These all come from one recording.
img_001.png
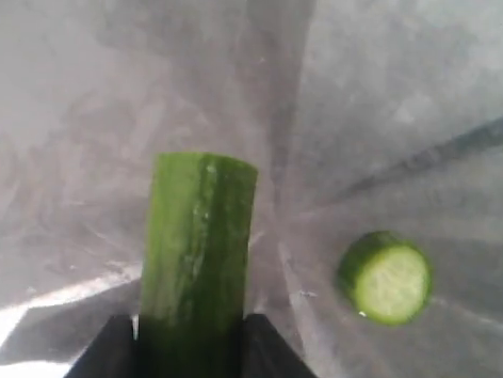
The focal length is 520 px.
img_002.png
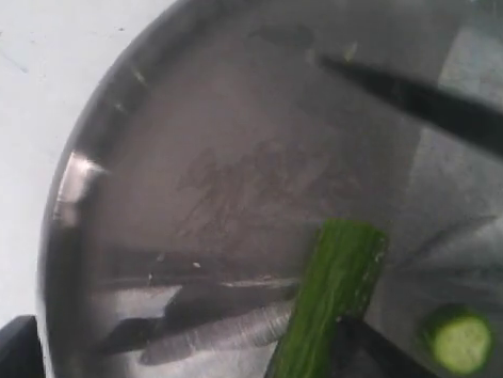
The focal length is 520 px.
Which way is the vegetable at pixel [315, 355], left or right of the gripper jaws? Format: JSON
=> {"result": "right"}
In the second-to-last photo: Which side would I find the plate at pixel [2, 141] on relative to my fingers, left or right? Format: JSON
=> {"result": "left"}
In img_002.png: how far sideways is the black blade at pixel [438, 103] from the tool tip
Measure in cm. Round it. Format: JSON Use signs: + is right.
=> {"right_cm": 10}
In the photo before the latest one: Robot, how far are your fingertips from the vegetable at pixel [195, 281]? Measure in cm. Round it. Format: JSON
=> {"result_cm": 2}
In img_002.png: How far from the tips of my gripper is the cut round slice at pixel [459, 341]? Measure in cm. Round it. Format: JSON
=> {"result_cm": 13}
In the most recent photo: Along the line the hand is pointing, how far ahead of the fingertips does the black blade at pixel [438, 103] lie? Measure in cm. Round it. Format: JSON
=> {"result_cm": 11}
